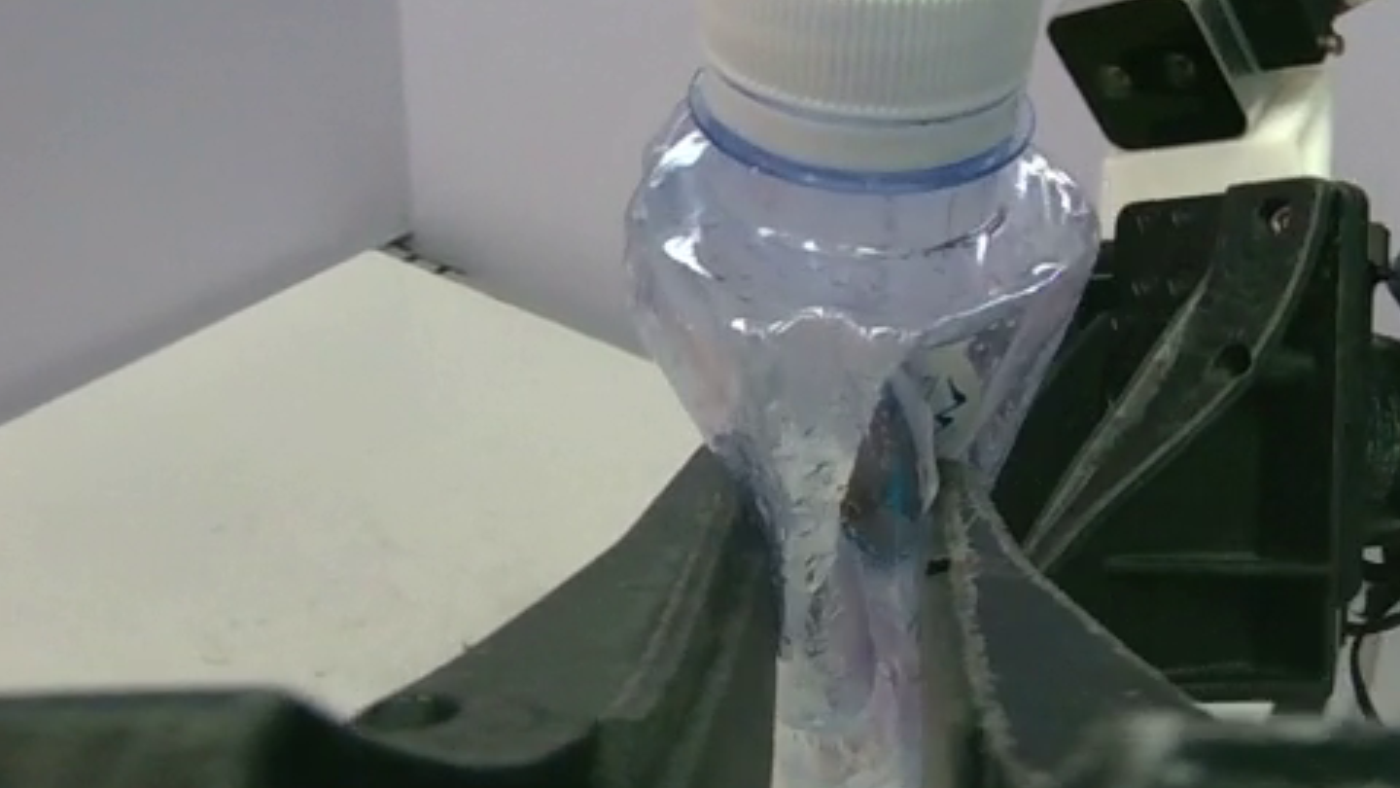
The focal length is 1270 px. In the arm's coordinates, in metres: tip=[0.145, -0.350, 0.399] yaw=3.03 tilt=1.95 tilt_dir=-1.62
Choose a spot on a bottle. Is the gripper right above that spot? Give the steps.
Bottle: at (858, 237)
Going straight down, the gripper lands at: (848, 477)
Offset right in the image ~ -0.003 m
Offset up in the image ~ -0.018 m (measured in the arm's xy plane; from this camera angle, the point appears above the landing spot)
Image right, in the arm's axes = (cos(yaw), sin(yaw)) = (cos(3.03), sin(3.03)) = (-0.994, 0.111)
Image up, in the arm's axes = (-sin(yaw), cos(yaw)) = (-0.111, -0.994)
Move = offset right * image right + offset up * image up = -0.003 * (-0.994, 0.111) + (-0.018) * (-0.111, -0.994) = (0.005, 0.018) m
New position = tip + move = (0.145, -0.350) + (0.005, 0.018) = (0.150, -0.332) m
Length of the move = sqrt(0.005**2 + 0.018**2) = 0.019 m
Lined up (within 0.02 m)? 0.019 < 0.02, so yes
